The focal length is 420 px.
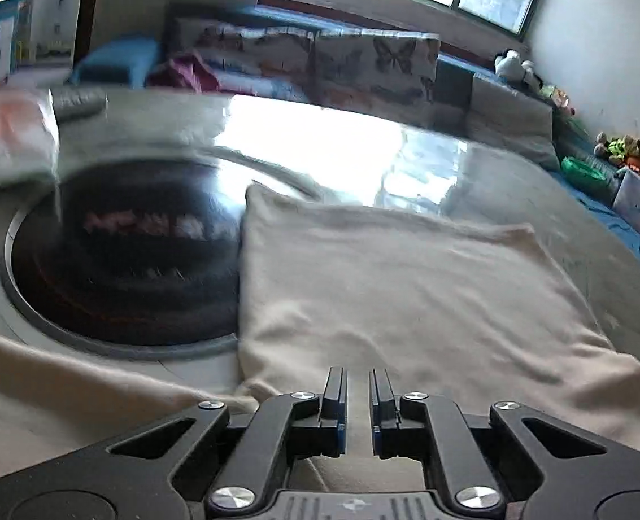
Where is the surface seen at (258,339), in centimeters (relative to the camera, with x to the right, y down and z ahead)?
(-3.3, 4.2, 21.8)

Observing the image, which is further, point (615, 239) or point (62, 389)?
point (615, 239)

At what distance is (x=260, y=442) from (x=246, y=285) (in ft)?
0.57

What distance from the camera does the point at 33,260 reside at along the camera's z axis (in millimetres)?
224

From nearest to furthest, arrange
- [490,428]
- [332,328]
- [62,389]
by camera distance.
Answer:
[490,428] → [62,389] → [332,328]

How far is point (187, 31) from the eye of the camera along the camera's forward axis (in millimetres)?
1527

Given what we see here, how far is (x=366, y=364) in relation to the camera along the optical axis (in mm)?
217

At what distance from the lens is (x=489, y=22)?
246.9 centimetres

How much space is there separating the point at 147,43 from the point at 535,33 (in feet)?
9.35

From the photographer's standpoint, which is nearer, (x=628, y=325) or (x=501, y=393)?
(x=501, y=393)

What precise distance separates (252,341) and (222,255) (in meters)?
0.08

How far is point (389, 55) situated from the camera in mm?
1728

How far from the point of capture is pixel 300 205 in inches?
13.13

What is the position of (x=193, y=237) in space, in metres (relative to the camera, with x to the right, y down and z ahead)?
(-0.088, -0.016, 0.281)

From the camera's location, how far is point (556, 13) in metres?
2.50

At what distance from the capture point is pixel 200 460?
75 millimetres

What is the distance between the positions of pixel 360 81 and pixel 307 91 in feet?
0.91

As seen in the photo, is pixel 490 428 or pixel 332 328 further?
pixel 332 328

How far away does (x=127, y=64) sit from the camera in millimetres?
1045

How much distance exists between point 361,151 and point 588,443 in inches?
17.16

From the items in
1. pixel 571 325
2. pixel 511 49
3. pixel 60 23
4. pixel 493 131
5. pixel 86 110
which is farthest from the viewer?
pixel 60 23

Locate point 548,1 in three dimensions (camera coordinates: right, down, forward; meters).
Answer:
(1.711, -2.045, 2.435)
